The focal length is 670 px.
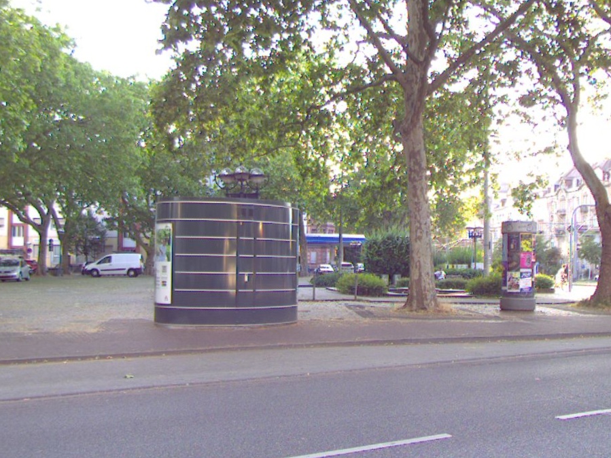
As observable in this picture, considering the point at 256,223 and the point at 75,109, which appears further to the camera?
the point at 75,109

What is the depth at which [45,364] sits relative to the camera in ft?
33.8

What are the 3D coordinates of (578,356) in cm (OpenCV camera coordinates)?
(469, 210, 1126)

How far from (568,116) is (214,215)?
16940mm

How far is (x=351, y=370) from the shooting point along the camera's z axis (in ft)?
32.2

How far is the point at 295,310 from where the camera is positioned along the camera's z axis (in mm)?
17981

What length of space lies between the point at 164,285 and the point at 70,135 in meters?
34.6

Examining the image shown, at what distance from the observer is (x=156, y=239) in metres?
14.9

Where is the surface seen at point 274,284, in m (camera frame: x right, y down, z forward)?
(-0.69, 1.22, 15.29)

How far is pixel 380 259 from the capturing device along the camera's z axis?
39.1 meters

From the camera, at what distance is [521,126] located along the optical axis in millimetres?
30522

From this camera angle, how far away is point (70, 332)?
42.2 feet

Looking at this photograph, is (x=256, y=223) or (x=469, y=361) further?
(x=256, y=223)

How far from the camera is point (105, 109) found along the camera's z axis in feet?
132

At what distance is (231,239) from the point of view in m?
14.6

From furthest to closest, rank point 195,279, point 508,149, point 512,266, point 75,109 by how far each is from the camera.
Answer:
point 75,109 → point 508,149 → point 512,266 → point 195,279

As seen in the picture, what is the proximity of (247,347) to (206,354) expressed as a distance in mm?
1229

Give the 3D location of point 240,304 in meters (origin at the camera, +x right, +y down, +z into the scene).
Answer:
(-1.41, 1.60, 14.70)

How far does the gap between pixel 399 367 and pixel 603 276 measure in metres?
15.5

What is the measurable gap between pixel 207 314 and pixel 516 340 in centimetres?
652

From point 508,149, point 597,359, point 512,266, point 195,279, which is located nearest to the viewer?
point 597,359

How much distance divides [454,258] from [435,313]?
95.0ft
